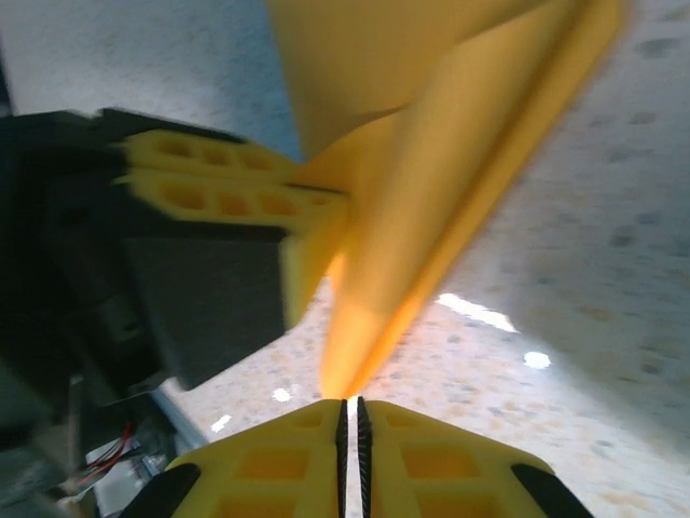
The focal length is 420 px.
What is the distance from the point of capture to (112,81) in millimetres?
256

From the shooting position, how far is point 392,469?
0.200 ft

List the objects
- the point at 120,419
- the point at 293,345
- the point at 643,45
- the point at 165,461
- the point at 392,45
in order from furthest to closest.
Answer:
1. the point at 120,419
2. the point at 165,461
3. the point at 293,345
4. the point at 392,45
5. the point at 643,45

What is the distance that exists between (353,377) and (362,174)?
6.8cm

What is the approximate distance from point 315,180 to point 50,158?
6.5cm

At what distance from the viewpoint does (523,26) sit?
8.3 centimetres

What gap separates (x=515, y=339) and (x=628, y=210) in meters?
0.04

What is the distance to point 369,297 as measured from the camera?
0.13m

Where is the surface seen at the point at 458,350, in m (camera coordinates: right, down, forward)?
(0.032, 0.024, 0.119)

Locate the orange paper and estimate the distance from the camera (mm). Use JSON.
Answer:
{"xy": [453, 162], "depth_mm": 99}

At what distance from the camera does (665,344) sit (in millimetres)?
83

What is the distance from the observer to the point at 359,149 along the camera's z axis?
0.408ft

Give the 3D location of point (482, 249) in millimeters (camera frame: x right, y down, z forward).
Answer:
(34, -3, 106)

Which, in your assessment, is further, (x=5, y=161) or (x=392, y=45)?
(x=392, y=45)

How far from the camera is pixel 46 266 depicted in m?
0.09

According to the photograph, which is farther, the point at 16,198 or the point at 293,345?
the point at 293,345

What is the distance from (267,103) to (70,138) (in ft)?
0.24

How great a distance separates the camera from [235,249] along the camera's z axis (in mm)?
93
